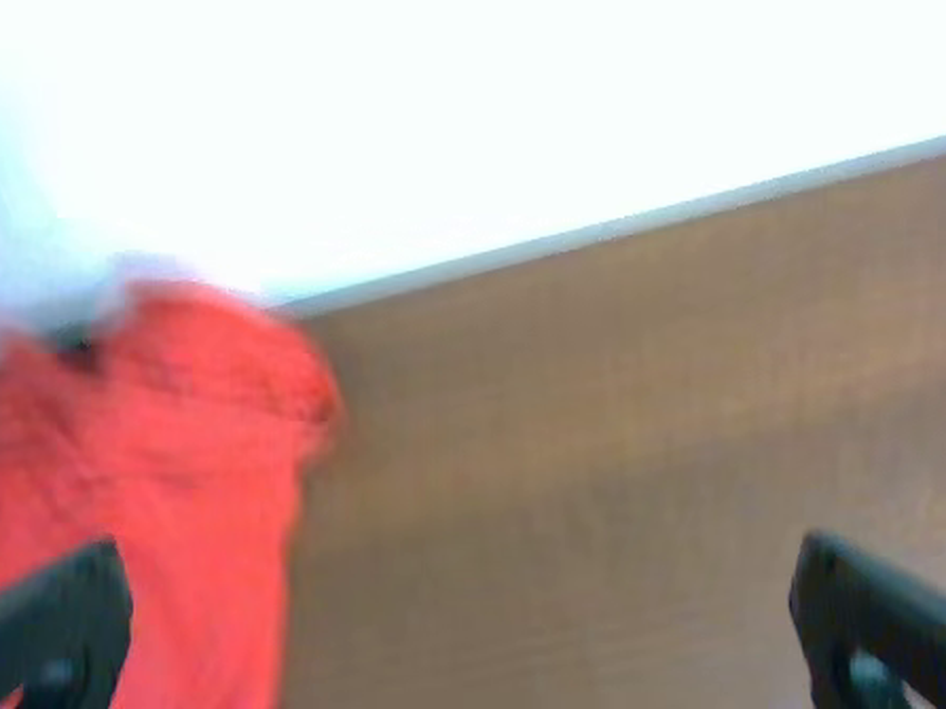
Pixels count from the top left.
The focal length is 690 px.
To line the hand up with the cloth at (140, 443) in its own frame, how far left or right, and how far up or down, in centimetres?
16.9 centimetres to the left, then 13.8 centimetres down

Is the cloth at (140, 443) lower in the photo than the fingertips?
no

